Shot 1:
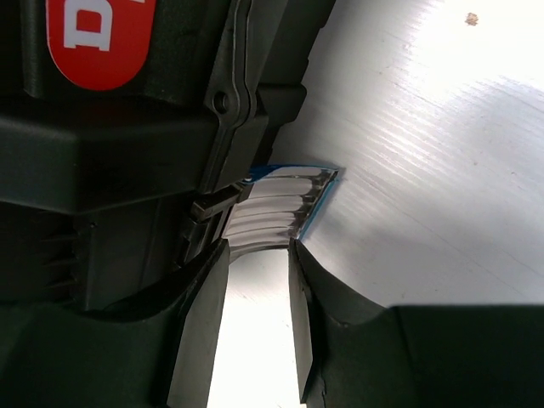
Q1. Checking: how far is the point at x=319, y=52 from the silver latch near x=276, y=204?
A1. 9 cm

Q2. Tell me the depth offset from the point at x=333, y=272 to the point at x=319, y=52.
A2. -4 cm

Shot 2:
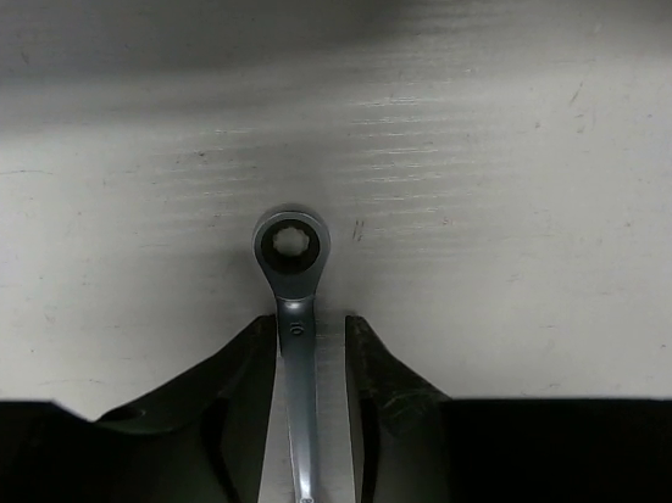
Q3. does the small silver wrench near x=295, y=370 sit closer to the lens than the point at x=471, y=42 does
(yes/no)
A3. no

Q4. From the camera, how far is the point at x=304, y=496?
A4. 17 cm

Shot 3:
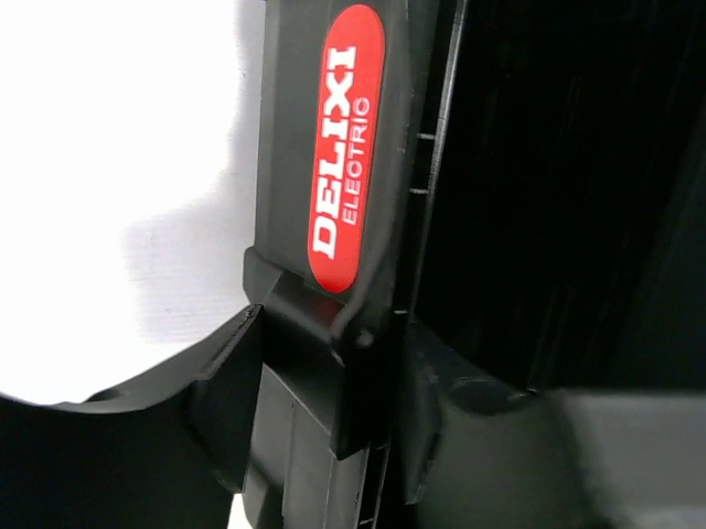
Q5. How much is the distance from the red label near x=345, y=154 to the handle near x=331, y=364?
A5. 6 cm

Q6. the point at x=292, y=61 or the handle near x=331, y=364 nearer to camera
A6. the handle near x=331, y=364

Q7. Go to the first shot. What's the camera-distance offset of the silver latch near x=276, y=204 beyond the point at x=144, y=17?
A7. 11 cm

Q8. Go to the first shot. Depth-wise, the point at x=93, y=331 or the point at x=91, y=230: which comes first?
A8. the point at x=93, y=331

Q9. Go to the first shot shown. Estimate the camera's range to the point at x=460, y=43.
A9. 15 cm

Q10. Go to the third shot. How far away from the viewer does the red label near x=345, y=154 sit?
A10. 12 cm

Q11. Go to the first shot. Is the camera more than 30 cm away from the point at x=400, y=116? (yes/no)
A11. no

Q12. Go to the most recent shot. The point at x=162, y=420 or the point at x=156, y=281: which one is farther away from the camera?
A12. the point at x=156, y=281

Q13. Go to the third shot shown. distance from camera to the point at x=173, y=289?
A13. 25 cm

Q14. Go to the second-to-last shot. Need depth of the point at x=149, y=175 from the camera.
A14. 13 cm

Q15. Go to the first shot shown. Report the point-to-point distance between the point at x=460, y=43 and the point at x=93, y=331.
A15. 18 cm

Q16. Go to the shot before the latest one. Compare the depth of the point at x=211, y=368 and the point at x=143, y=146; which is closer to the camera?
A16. the point at x=211, y=368

